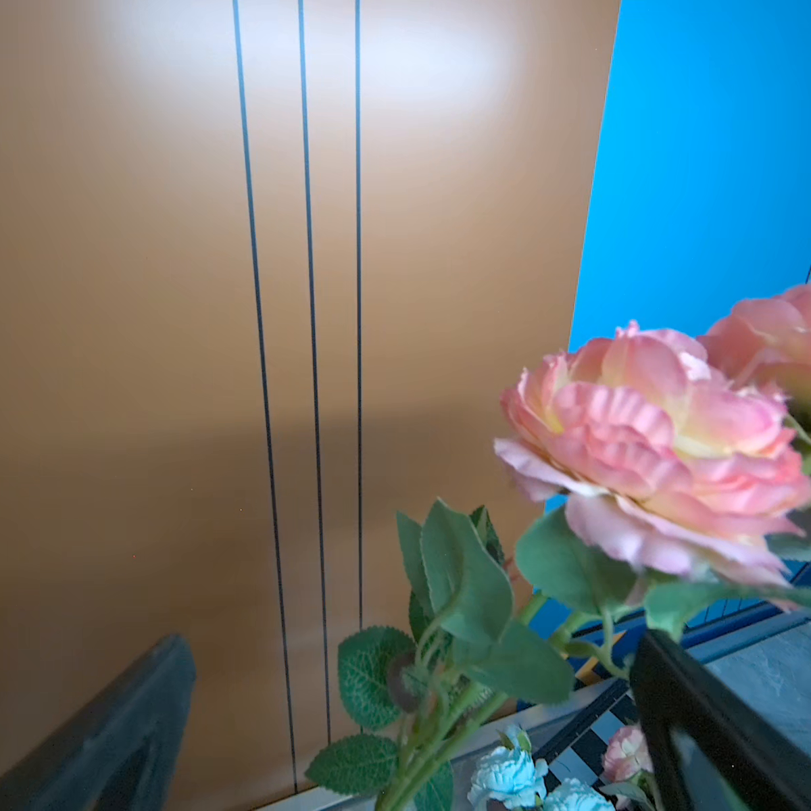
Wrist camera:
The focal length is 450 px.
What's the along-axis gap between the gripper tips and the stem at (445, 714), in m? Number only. 0.025
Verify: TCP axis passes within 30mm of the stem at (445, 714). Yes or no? No.
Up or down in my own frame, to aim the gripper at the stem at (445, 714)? down
